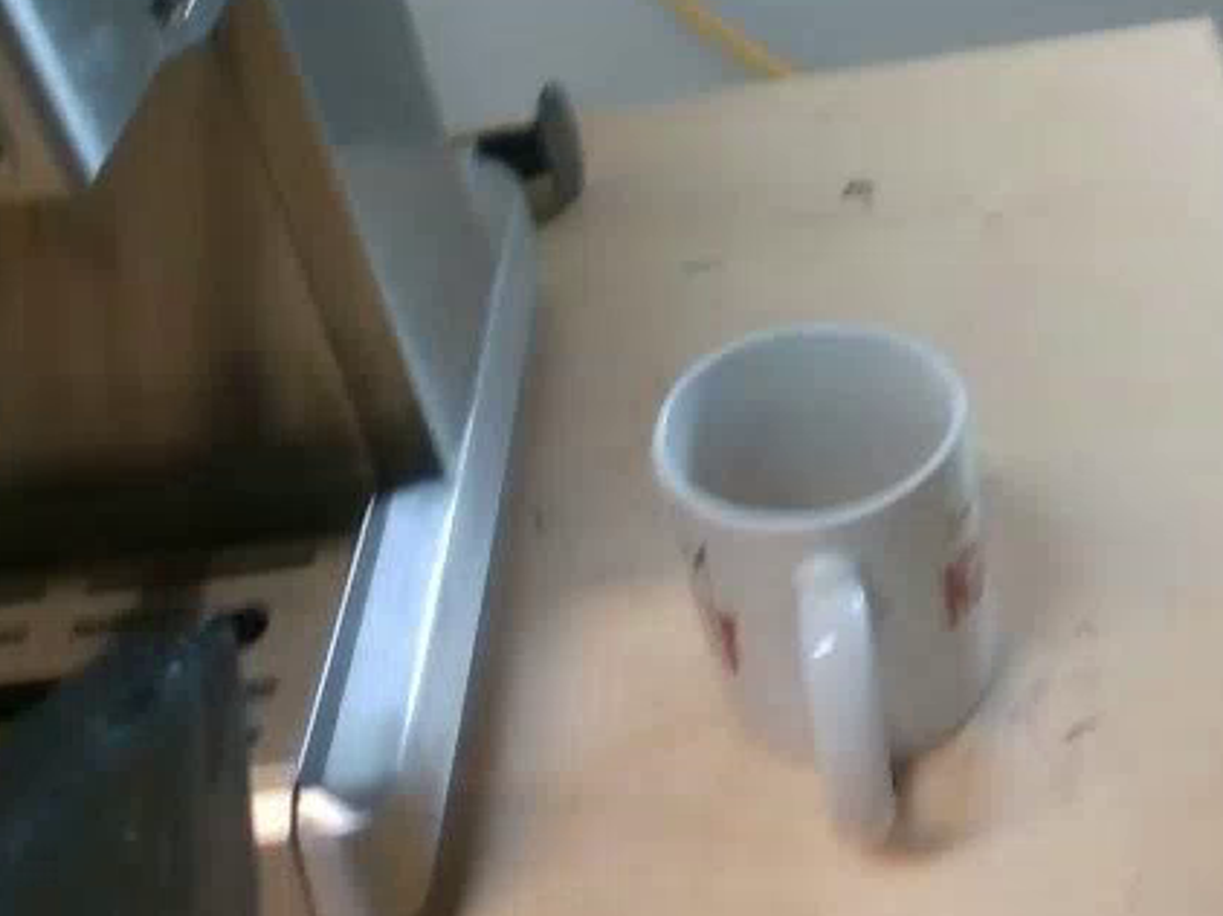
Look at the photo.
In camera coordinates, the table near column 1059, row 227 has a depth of 66.7 centimetres.
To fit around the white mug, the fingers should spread 7.5 centimetres.
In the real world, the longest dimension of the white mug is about 13.8 centimetres.
